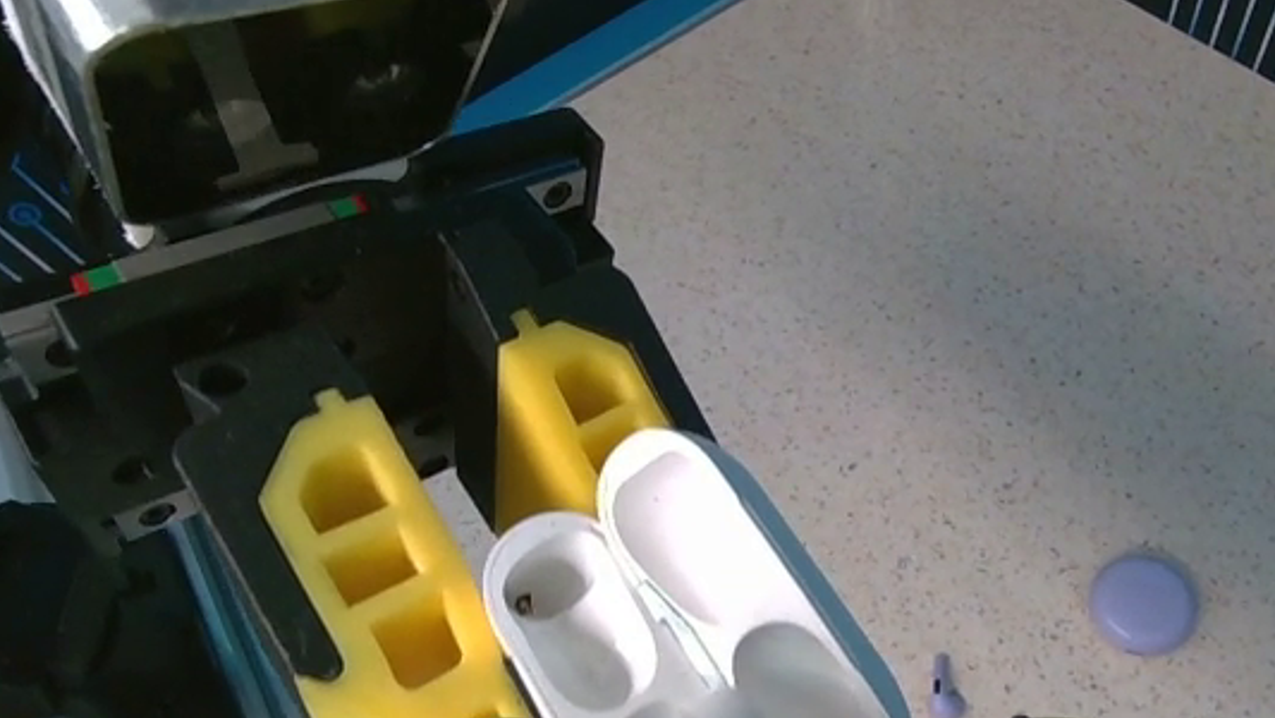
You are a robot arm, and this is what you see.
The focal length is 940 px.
Which side of the small whitish plastic earbud at pixel (946, 704), right or left as the camera sees it, would you poke so that it slides farther from the round purple disc at pixel (1144, 599)?
(A) left
(B) right
B
Would it be wrong to deny that the round purple disc at pixel (1144, 599) is to the right of the small whitish plastic earbud at pixel (946, 704), from the camera's perspective?
(A) yes
(B) no
A
